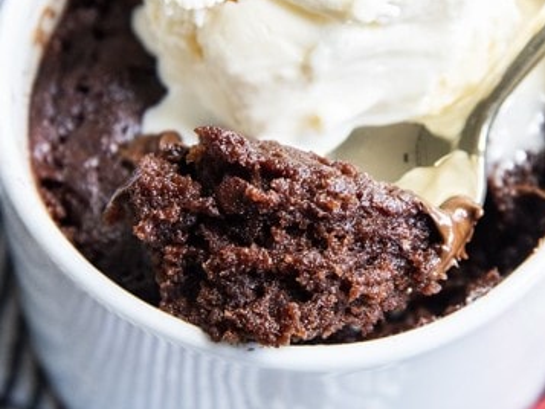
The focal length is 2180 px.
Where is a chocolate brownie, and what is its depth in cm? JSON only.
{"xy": [113, 145], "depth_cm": 32.8}
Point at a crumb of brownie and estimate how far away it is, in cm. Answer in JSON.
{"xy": [277, 240], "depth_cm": 28.7}
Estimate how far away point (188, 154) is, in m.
0.292
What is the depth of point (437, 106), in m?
0.320
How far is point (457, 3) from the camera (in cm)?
30.7
